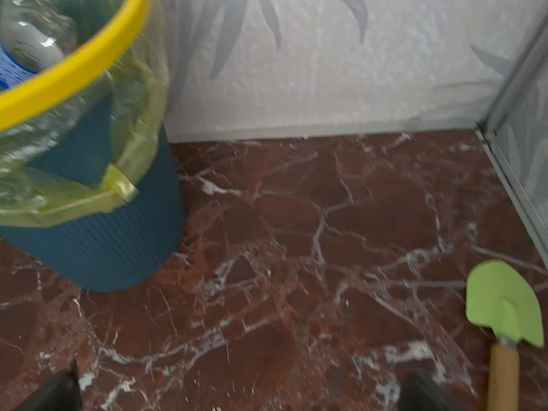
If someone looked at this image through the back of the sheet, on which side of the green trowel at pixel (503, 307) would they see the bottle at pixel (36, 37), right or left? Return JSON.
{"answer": "right"}

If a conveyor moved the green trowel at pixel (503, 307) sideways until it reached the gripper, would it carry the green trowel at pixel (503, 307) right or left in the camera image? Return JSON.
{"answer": "left"}

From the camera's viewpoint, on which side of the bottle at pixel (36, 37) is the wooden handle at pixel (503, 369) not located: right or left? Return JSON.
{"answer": "left"}

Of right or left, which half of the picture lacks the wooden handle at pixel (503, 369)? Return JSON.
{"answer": "left"}

